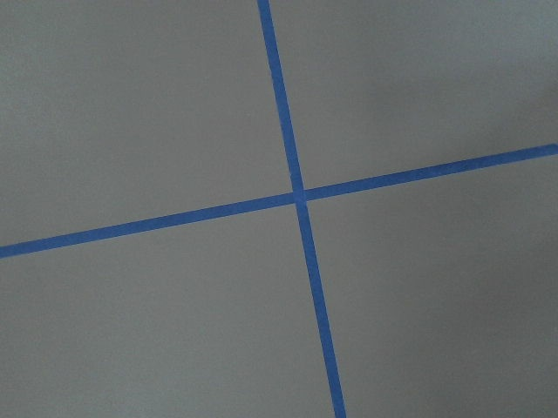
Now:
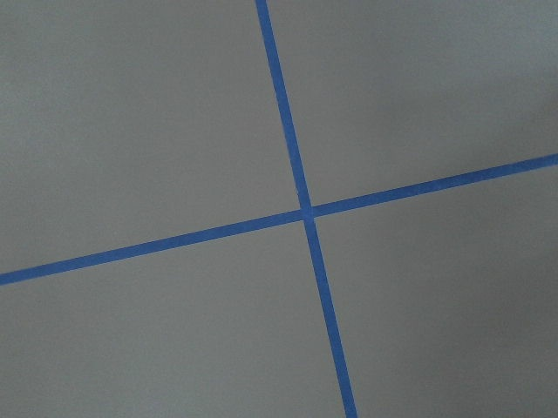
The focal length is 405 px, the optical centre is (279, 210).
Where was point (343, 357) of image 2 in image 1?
[332, 343]
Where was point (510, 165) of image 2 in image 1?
[506, 154]
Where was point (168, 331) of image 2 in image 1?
[154, 313]
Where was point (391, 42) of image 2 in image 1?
[391, 23]
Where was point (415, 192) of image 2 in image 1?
[410, 179]
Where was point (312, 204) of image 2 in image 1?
[305, 187]
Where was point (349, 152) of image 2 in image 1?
[344, 135]
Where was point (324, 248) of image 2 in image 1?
[316, 233]
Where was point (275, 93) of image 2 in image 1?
[271, 72]
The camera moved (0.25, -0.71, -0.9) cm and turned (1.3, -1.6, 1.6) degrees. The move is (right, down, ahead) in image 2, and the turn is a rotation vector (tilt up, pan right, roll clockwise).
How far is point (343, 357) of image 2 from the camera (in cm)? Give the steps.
In image 1: (332, 343)
Lens distortion: small
With the camera's turn undone = (332, 343) rotated by (-1.3, 1.6, -1.6) degrees = (348, 352)
Disparity in x = 348 − 343 = 5 px, too small to triangulate
Estimated depth ≈ 36.6 cm
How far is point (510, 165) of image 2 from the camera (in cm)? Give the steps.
In image 1: (506, 154)
Lens distortion: small
With the camera's turn undone = (506, 154) rotated by (-1.3, 1.6, -1.6) degrees = (519, 156)
Disparity in x = 519 − 510 = 9 px, too small to triangulate
Estimated depth ≈ 36.4 cm
